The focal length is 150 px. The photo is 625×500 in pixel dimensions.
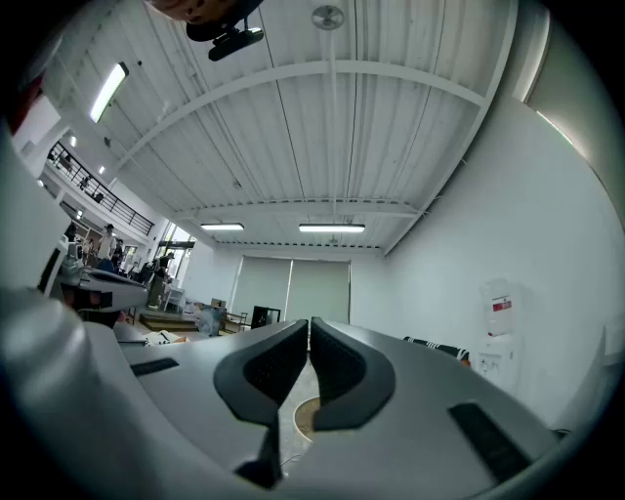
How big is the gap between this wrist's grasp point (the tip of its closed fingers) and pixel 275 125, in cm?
192.0

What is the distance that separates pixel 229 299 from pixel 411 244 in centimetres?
500.6

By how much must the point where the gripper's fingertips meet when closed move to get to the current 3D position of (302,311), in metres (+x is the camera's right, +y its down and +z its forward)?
(-0.267, 1.679, 3.758)

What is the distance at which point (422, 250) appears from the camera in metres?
2.301

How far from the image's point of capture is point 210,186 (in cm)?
226.9

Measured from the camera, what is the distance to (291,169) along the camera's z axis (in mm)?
1935

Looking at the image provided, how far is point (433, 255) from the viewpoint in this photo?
1977 mm

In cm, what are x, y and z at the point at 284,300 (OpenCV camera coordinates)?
(-77.9, 148.8, 402.2)

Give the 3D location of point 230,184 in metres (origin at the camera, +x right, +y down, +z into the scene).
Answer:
(-1.378, -1.080, 2.224)

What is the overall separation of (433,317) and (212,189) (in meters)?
4.331

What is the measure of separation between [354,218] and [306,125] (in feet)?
6.250

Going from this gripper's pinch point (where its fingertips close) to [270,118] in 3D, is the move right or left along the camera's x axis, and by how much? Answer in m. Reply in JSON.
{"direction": "left", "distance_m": 0.449}

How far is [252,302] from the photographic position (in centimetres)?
407.4

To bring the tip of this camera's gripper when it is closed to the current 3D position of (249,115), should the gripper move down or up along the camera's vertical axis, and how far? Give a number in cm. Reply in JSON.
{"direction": "up", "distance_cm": 148.9}

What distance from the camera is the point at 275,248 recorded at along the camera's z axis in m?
4.439

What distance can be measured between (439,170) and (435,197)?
0.441 m

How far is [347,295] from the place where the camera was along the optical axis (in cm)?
388.7

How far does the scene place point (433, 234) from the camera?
199.6 cm

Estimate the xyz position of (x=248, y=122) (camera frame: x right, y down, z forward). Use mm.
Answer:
(-716, -1409, 1299)

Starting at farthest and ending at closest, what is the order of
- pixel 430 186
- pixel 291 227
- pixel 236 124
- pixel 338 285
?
pixel 338 285 > pixel 291 227 > pixel 430 186 > pixel 236 124

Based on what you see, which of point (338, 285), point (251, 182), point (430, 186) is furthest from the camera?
point (338, 285)

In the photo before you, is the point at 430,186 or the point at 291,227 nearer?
the point at 430,186

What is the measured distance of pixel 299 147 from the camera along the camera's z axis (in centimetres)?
161.9

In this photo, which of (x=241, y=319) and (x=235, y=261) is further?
(x=235, y=261)

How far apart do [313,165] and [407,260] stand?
2584 mm

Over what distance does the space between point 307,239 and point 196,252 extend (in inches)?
171.68
